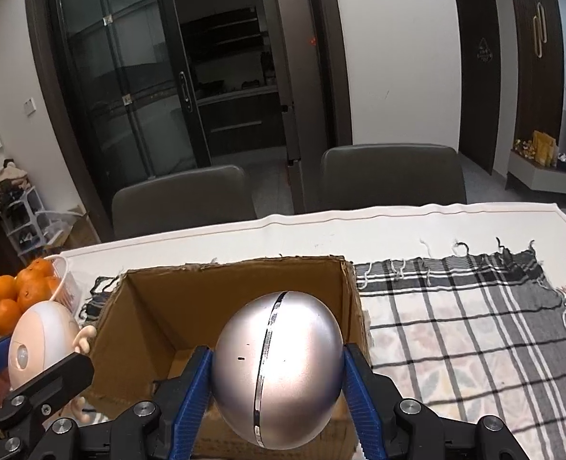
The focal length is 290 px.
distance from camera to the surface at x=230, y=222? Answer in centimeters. Approximately 65.6 centimeters.
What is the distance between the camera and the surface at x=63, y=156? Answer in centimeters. Roughly 133.0 centimeters from the viewpoint.
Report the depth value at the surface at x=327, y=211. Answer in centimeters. 63.0 centimeters, roughly.
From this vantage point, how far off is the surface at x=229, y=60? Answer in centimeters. Somewhere near 310.3 centimeters.
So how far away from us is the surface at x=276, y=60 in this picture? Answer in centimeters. It's roughly 137.1 centimeters from the lens.
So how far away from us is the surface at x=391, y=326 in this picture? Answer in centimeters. Around 35.8 centimeters.
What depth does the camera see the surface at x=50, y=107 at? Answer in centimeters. Depth: 117.0 centimeters.
